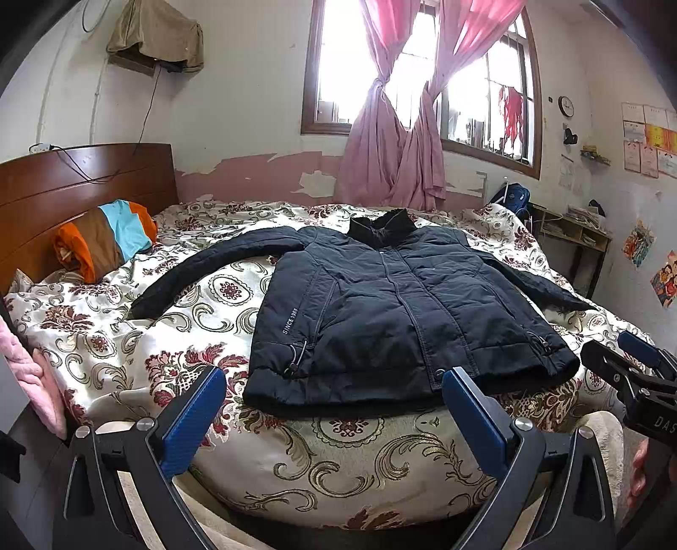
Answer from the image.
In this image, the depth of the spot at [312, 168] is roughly 1.45 m.
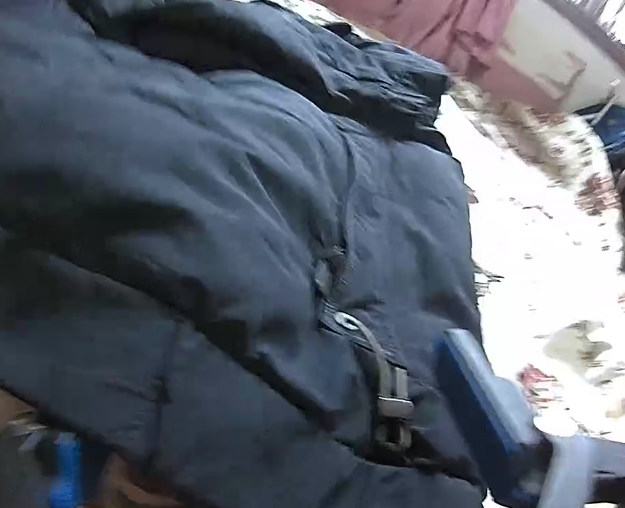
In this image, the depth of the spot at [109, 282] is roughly 0.12 m.
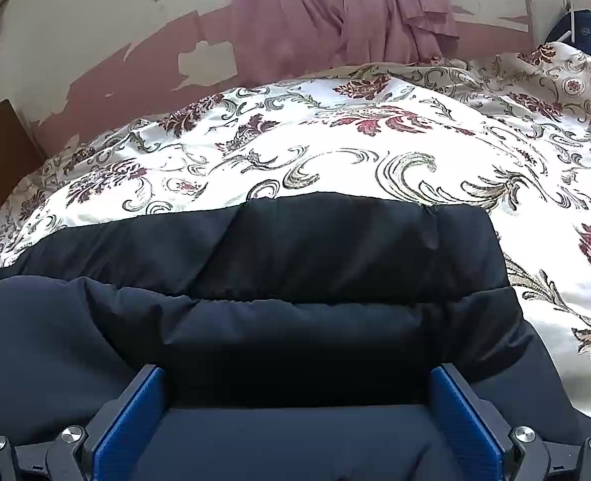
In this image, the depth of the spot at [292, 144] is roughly 0.28 m.
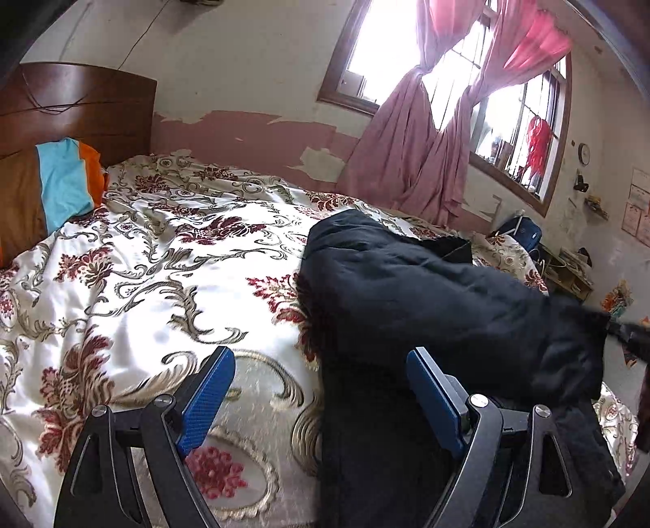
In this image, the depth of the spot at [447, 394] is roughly 0.08 m.
